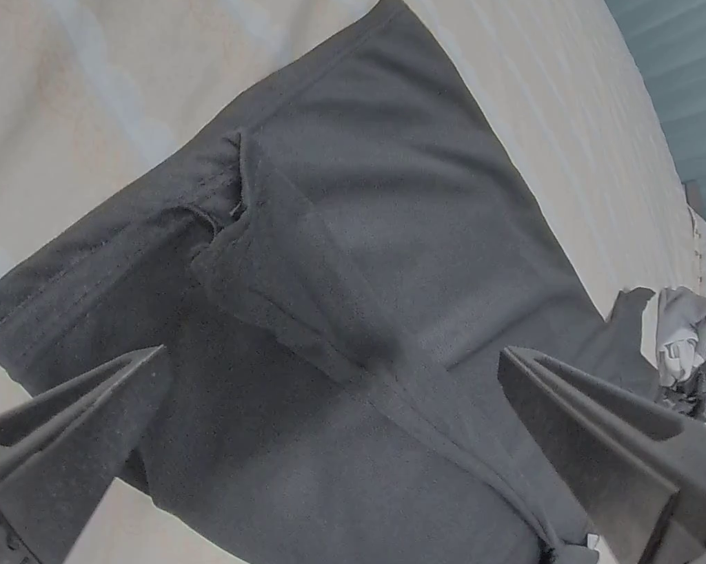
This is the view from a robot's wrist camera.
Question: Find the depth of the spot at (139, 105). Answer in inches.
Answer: 4.5 in

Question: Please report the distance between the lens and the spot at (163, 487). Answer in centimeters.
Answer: 12.0 cm

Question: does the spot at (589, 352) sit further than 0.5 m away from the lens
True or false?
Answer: false

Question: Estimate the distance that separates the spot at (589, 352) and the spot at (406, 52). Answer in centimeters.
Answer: 32.6 cm

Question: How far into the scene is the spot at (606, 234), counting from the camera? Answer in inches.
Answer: 15.6 in

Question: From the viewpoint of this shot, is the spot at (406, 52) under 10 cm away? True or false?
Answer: false

